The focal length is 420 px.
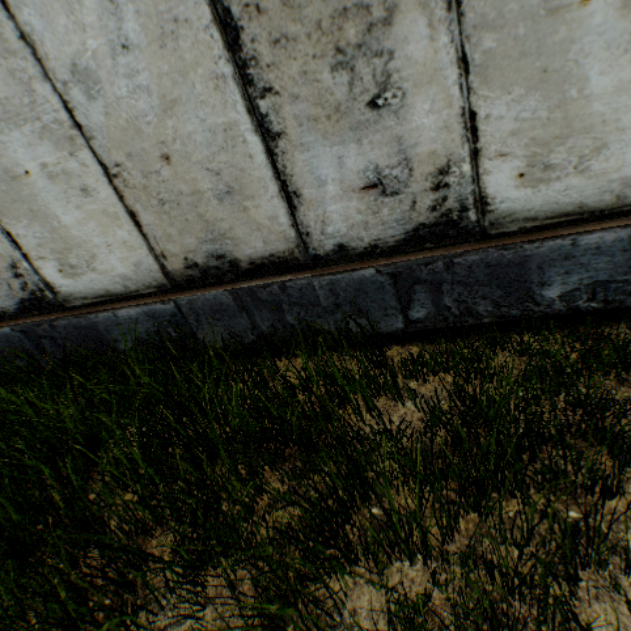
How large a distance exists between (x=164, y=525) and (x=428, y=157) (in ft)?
9.38

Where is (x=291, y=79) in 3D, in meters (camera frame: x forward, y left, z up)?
(2.32, 0.14, 1.38)

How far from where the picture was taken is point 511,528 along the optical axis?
81.1 inches

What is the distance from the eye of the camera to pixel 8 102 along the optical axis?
2.77 meters

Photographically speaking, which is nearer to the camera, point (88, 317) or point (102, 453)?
point (102, 453)

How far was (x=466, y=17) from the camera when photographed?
1970 millimetres

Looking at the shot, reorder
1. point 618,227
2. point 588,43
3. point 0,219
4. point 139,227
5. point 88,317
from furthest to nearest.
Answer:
point 88,317, point 0,219, point 139,227, point 618,227, point 588,43

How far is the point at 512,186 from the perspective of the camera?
2462mm

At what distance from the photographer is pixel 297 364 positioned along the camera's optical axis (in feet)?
12.0

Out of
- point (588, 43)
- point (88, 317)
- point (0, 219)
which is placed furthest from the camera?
point (88, 317)

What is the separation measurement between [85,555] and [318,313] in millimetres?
2075

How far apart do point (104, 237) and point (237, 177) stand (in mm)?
1322

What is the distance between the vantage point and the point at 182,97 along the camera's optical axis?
8.25ft

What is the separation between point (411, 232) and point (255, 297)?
135 centimetres

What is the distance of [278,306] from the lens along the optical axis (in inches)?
134

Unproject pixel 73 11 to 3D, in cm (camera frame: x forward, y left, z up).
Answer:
(232, 140, 178)

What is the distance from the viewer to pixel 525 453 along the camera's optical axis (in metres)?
2.43

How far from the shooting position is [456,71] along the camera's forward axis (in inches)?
83.9

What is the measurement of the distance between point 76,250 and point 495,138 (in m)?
3.28

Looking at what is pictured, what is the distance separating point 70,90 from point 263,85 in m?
1.31

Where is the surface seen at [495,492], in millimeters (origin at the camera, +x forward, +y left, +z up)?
(2329, -973, -940)

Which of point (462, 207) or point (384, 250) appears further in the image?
point (384, 250)

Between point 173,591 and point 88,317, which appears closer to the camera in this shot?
point 173,591
